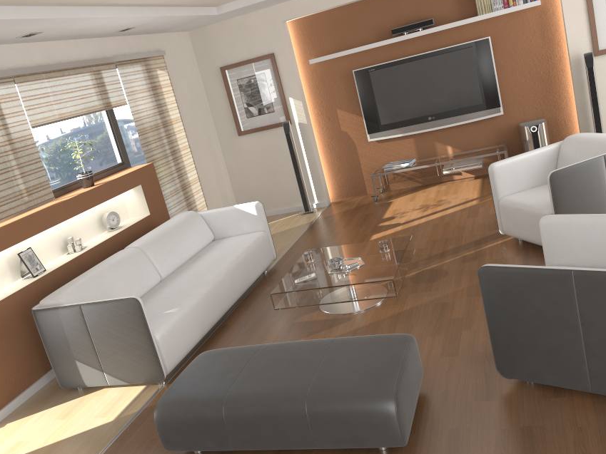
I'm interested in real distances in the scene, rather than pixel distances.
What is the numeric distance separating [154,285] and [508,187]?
2.97m

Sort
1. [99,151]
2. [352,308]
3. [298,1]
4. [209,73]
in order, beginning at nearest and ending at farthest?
1. [352,308]
2. [99,151]
3. [298,1]
4. [209,73]

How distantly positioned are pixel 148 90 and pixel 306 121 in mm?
1980

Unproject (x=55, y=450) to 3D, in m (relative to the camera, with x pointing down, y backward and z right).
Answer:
(1.32, -3.71, -1.46)

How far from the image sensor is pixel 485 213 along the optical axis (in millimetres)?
6093

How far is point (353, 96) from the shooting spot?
775 cm

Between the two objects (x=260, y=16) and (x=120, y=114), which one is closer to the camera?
(x=120, y=114)

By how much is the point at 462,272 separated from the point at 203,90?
4544mm

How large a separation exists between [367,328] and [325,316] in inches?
18.3

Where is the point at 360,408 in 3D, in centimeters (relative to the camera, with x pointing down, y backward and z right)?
(81, -284, 25)

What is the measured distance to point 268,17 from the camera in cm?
749

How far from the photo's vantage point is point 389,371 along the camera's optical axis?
2964 millimetres

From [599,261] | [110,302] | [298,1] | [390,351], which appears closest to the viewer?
[390,351]

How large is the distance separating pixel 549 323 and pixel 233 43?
5.84 metres

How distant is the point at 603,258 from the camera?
133 inches

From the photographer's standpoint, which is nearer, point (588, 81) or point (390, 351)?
point (390, 351)

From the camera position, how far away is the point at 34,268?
16.1 feet

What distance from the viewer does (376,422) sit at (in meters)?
2.83

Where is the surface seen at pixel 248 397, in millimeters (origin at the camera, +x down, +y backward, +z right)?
(825, -3066, -263)

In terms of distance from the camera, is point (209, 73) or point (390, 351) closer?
point (390, 351)

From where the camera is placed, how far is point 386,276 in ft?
14.0

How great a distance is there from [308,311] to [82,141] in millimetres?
2541

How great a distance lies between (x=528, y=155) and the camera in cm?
514
